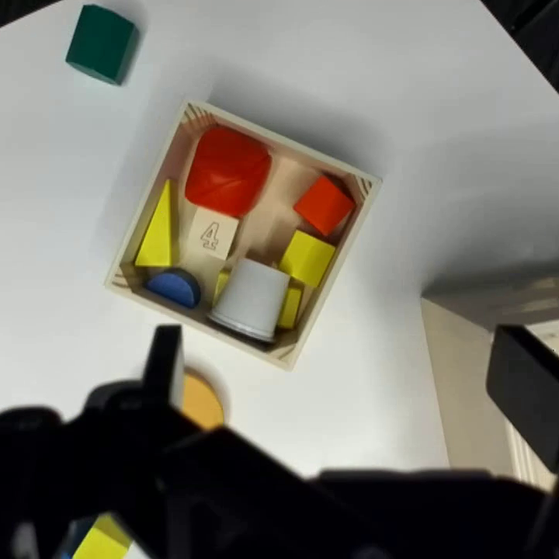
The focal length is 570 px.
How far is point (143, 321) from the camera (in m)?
0.427
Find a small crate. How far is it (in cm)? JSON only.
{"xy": [269, 226], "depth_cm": 40.9}
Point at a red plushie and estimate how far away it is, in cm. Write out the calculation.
Location: (231, 161)
Edges: (216, 210), (241, 134)
Size in pixels = √((241 − 216)² + (210 − 134)²) = 80 px
True size ≈ 5.2 cm
Distance = focal length × true size ÷ size in pixels = 570 × 5.2 ÷ 80 = 37.0 cm
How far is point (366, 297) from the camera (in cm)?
40.9
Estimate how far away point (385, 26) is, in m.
0.388
